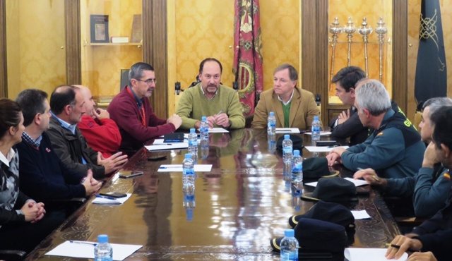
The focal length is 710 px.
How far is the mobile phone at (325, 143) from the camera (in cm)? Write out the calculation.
Opposite edges: (316, 143), (337, 143)
Real span across the view ~ 15.2 cm
Span in pixels = 337 - 316 = 21 px
Depth = focal length * real span / span in pixels = 710 * 15.2 / 21 = 513.9 cm
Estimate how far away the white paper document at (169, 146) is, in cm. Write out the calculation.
Opposite edges: (145, 148), (188, 144)
Real span across the view ~ 29.8 cm
Span in pixels = sqrt((188 - 145)**2 + (148 - 144)**2) = 43 px
Depth = focal length * real span / span in pixels = 710 * 29.8 / 43 = 492.0 cm
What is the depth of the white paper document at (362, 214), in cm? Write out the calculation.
Opposite edges: (351, 211), (371, 217)
Real span across the view ~ 8.3 cm
Span in pixels = sqrt((371 - 351)**2 + (217 - 211)**2) = 21 px
Depth = focal length * real span / span in pixels = 710 * 8.3 / 21 = 280.6 cm
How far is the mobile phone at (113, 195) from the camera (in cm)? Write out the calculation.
Opposite edges: (98, 194), (126, 195)
Real span across the view ~ 12.5 cm
Span in pixels = sqrt((126 - 98)**2 + (195 - 194)**2) = 28 px
Depth = focal length * real span / span in pixels = 710 * 12.5 / 28 = 317.0 cm
